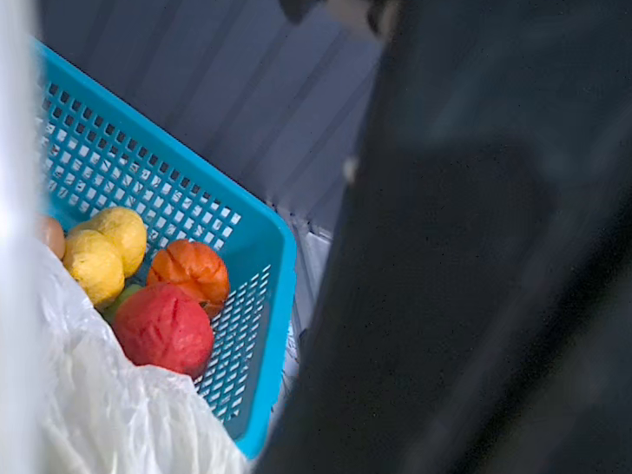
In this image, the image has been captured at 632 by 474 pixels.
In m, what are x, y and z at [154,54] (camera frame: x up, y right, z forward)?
(0.176, -0.173, 0.619)

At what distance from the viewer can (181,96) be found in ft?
2.14

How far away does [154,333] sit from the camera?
15.16 inches

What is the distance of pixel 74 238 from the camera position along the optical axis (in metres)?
0.41

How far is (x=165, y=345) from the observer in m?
0.39

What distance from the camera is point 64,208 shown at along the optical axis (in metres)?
0.49

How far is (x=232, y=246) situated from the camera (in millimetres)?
516

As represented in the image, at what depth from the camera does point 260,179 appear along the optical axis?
73.6 centimetres

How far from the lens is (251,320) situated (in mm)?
436

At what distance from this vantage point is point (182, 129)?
0.67m
